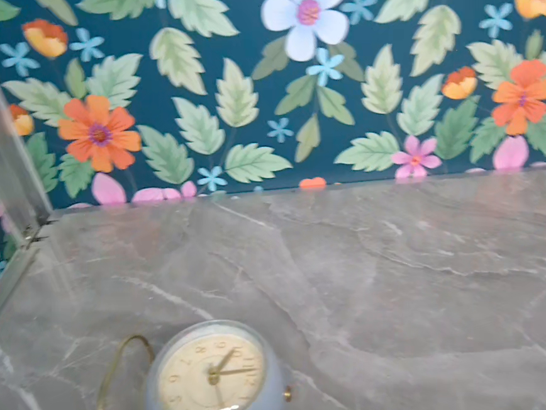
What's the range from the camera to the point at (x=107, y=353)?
About 34.3cm.
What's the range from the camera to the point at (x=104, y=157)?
About 51.2cm.
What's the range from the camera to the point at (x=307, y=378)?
About 30.4cm.
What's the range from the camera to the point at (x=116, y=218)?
About 48.8cm.
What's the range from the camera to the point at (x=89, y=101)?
About 47.7cm.
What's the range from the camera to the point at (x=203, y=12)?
About 43.1cm.
